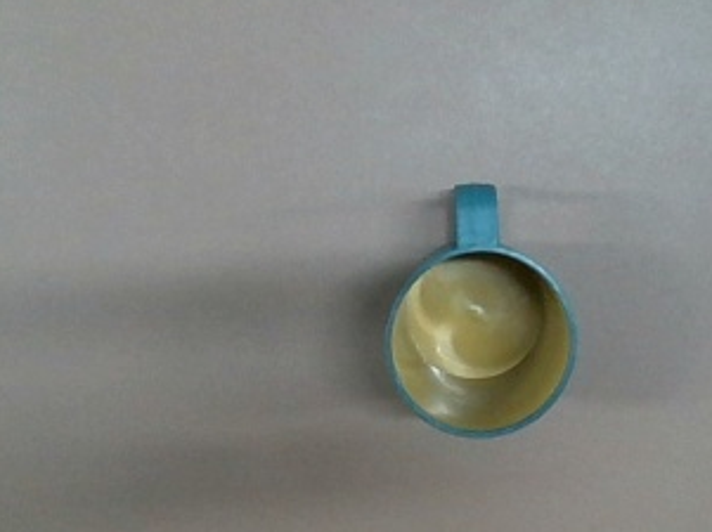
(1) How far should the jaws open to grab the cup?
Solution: About 9.2 cm
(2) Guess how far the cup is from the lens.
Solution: About 47.2 cm
